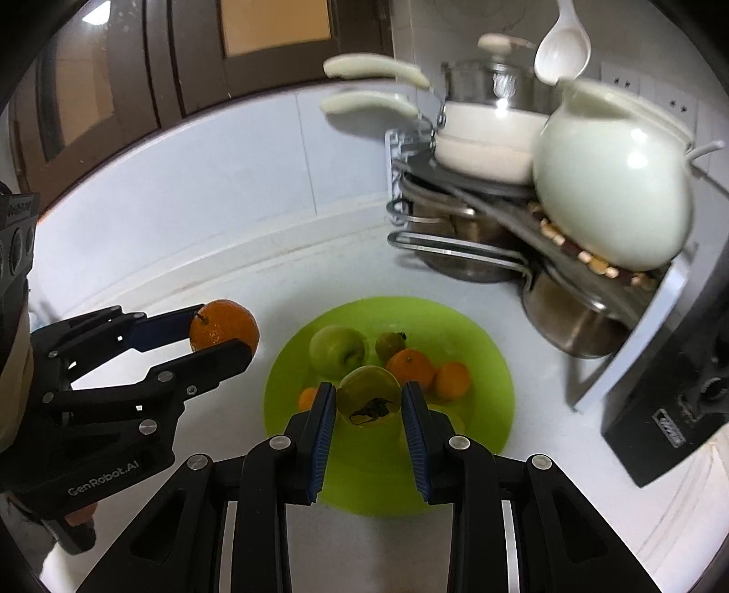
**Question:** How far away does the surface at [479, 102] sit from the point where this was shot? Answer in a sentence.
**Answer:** From where the picture was taken, the surface at [479, 102] is about 22.3cm away.

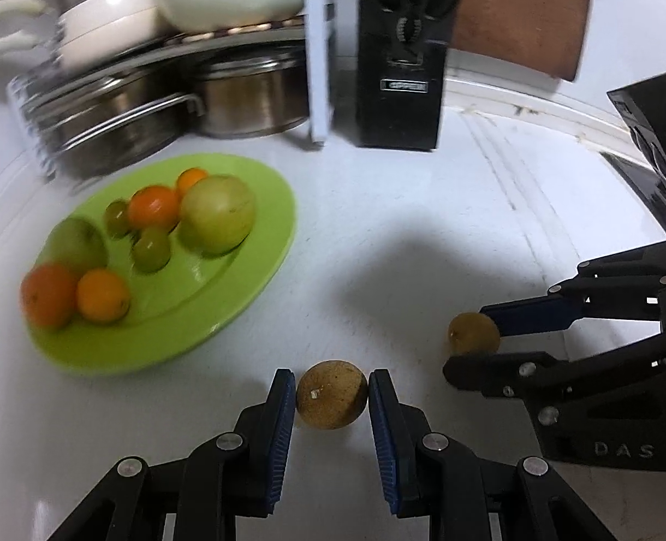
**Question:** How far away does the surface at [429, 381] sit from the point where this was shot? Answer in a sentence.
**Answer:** From where the picture was taken, the surface at [429, 381] is about 15.7cm away.

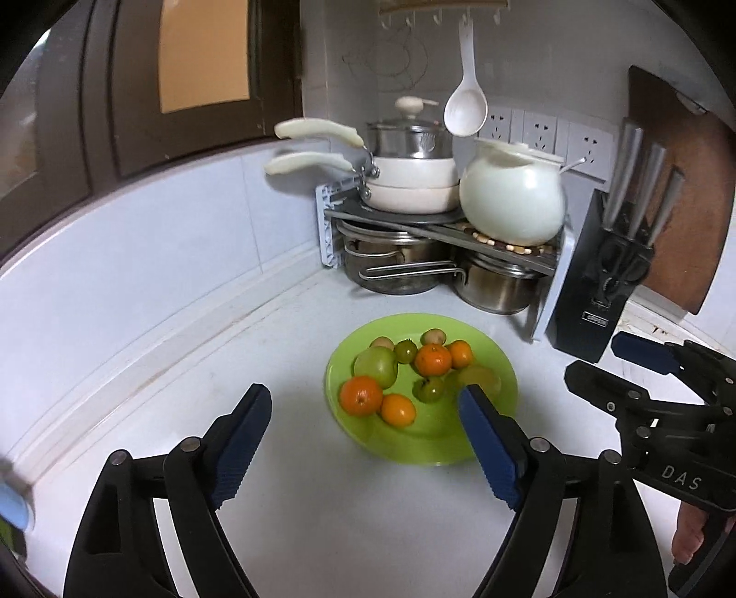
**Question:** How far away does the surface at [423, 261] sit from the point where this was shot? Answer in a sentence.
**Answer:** From where the picture was taken, the surface at [423, 261] is about 43.0cm away.

